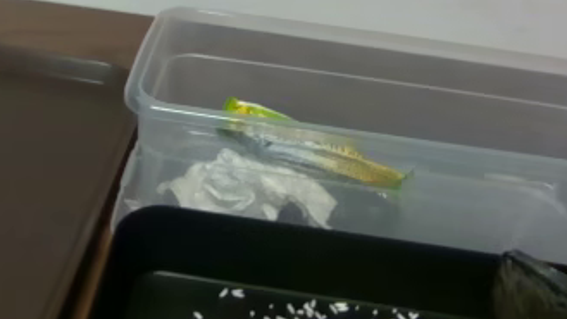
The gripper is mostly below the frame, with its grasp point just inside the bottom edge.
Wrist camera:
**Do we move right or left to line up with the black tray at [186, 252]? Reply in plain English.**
Aligning the TCP with the black tray at [186, 252] requires a shift to the left.

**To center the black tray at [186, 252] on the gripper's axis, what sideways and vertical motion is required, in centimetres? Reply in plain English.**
The in-plane displacement from the gripper axis to the black tray at [186, 252] amounts to 1.0 cm left and 13.0 cm down.

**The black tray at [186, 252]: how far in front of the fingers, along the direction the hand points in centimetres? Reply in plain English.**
The fingertips would draw level with the black tray at [186, 252] after a forward move of 17.1 cm.

